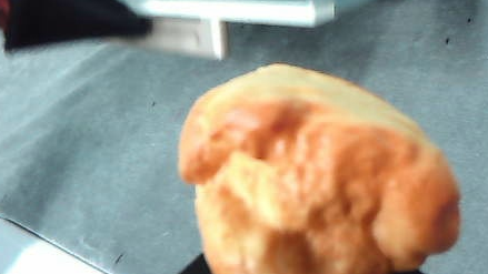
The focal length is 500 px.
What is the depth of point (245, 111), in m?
0.08
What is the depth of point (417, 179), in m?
0.08
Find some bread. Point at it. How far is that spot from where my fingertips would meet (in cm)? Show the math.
Where the fingertips would meet: at (300, 231), depth ≈ 12.3 cm
Bread: at (326, 193), depth ≈ 7.8 cm
Forward = object depth − fingertip depth = 7.8 − 12.3 = -4.5 cm
Right of the fingertips ≈ 0.4 cm
Down from the fingertips ≈ -1.7 cm
Distance = √(forward² + right² + down²) = √((-4.5)² + 0.4² + (-1.7)²) = 4.8 cm
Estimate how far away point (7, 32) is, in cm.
31.7
